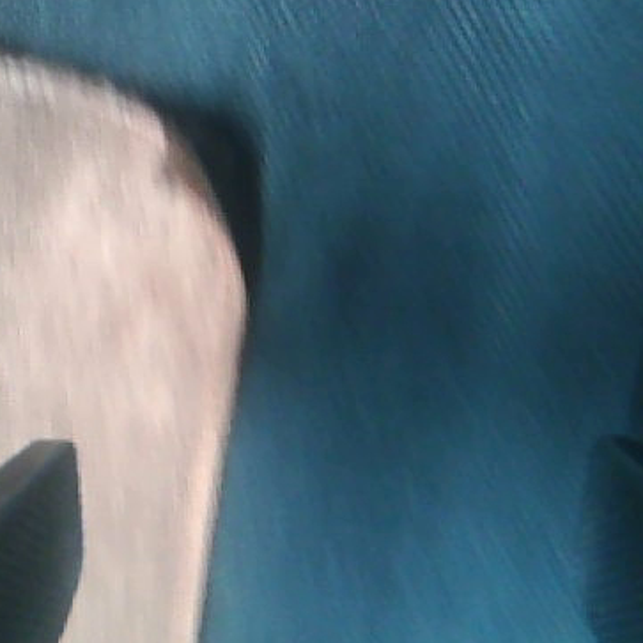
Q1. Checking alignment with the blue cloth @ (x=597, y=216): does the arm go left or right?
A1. Right

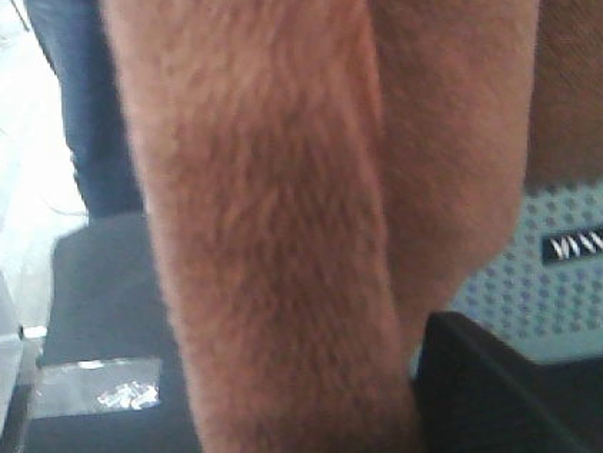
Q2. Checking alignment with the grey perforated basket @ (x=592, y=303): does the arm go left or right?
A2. Right

